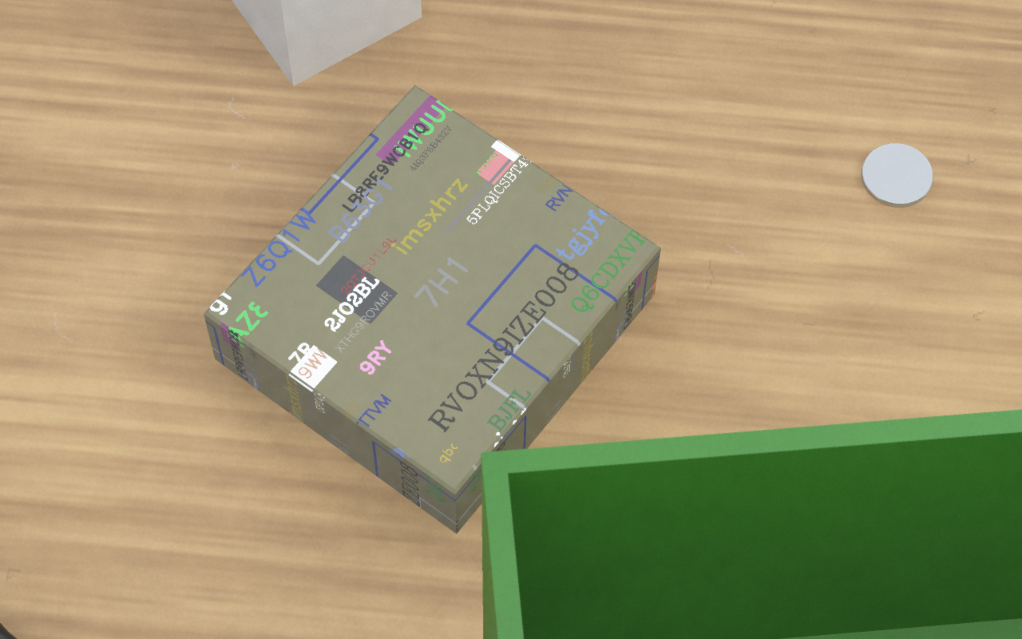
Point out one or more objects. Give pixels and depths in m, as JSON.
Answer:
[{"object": "coin", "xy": [897, 175], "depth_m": 0.605}]

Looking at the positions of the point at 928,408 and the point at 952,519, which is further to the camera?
the point at 928,408

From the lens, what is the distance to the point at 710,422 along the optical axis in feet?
1.887

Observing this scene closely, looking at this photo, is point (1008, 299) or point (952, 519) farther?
point (1008, 299)

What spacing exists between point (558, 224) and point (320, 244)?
5.9 centimetres

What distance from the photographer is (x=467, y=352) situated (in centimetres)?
55.3

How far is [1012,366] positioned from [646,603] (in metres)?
0.130

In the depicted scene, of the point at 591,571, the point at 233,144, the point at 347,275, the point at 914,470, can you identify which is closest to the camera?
the point at 914,470

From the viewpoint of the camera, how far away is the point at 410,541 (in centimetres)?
56.0

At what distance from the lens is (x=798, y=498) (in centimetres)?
46.5

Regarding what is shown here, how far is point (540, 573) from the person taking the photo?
0.490 m

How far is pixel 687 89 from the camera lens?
24.37 inches

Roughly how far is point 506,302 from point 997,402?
0.129 metres

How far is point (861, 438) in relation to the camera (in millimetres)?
442

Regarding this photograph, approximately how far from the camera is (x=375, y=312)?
21.94 inches

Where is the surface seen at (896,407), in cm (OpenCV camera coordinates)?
(9.8, 2.2, 57.7)

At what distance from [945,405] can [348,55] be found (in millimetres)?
186

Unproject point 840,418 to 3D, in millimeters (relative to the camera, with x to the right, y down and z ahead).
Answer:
(83, 25, 576)
